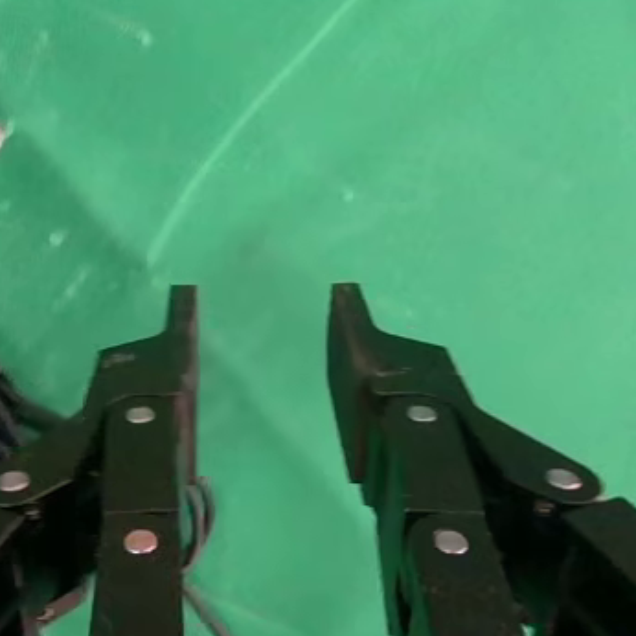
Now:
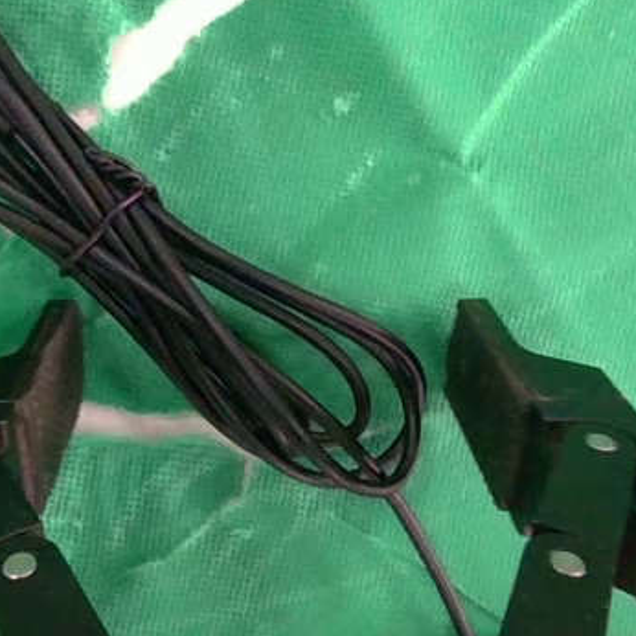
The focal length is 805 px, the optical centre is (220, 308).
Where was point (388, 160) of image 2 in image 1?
[94, 275]
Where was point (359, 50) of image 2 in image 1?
[64, 198]
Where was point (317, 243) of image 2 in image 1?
[49, 340]
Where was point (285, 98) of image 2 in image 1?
[14, 238]
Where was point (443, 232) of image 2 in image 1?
[142, 321]
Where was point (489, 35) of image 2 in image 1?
[158, 178]
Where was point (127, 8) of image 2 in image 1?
out of view
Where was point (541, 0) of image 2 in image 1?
[192, 150]
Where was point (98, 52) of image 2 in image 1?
out of view
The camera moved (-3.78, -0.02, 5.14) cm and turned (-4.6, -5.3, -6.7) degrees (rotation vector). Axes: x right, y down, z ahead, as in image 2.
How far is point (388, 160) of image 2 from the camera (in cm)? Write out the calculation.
In image 1: (94, 275)
Lens distortion: small
Without the rotation = (94, 275) rotated by (4.6, 5.3, 6.7) degrees = (177, 201)
Disparity in x = 177 − 388 = -211 px
Pixels from centre = 177 − 220 = -43 px
Depth = (focal length × move right − pixels from centre × move ahead) / disparity = (805 × (-3.78) − (-43) × 5.14) / (-211) = (-3042.9 − (-221.02)) / (-211) = -2821.88 / (-211) = 13.4 cm
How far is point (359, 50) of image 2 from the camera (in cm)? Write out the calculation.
In image 1: (64, 198)
Lens distortion: small
Without the rotation = (64, 198) rotated by (4.6, 5.3, 6.7) degrees = (156, 120)
Disparity in x = 156 − 359 = -203 px
Pixels from centre = 156 − 220 = -64 px
Depth = (focal length × move right − pixels from centre × move ahead) / disparity = (805 × (-3.78) − (-64) × 5.14) / (-203) = (-3042.9 − (-328.96)) / (-203) = -2713.94 / (-203) = 13.4 cm
